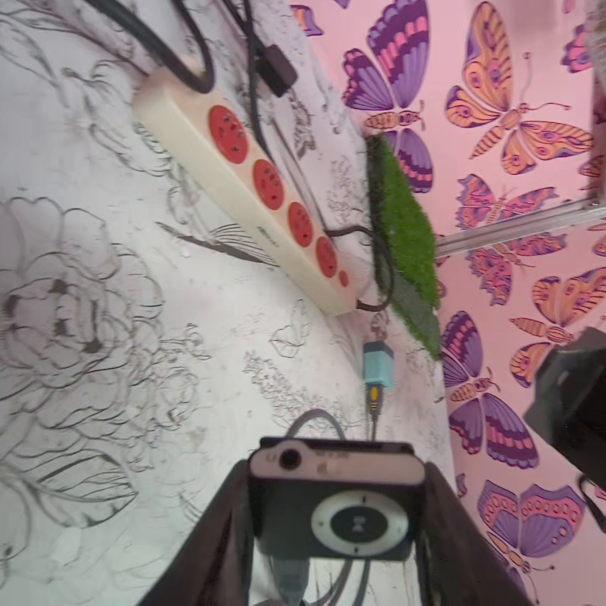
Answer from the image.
1. Teleop here, how wide is the power strip so I can set the jaws? No need to be exact.
5 centimetres.
2. Sanity check: how long is the power strip really? No need to be exact.
24 centimetres.
